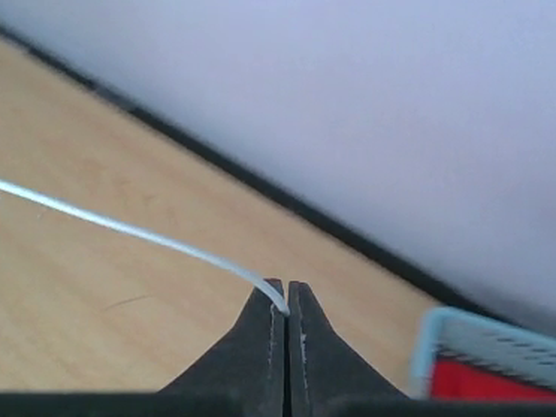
Question: Let me know the depth of the spot at pixel <519, 103>.
A: 181 centimeters
B: 87 centimeters
C: 20 centimeters
D: 42 centimeters
Answer: D

Question: Estimate how far from the lens the spot at pixel <39, 354> is.
A: 49 centimeters
B: 10 centimeters
C: 29 centimeters
D: 17 centimeters
Answer: A

Question: I'd like the distance from the camera to the spot at pixel <348, 126>.
A: 30 centimeters
B: 53 centimeters
C: 164 centimeters
D: 93 centimeters
Answer: B

Question: Along the viewing direction, how far away is the spot at pixel <425, 356>?
A: 11 centimeters
B: 28 centimeters
C: 44 centimeters
D: 17 centimeters
Answer: C

Question: Distance, the spot at pixel <207, 88> to the spot at pixel <425, 356>?
A: 17 centimeters
B: 34 centimeters
Answer: B

Question: Kindly provide the distance between the spot at pixel <487, 250> and the spot at pixel <538, 298>.
A: 7 centimeters
B: 5 centimeters
Answer: A

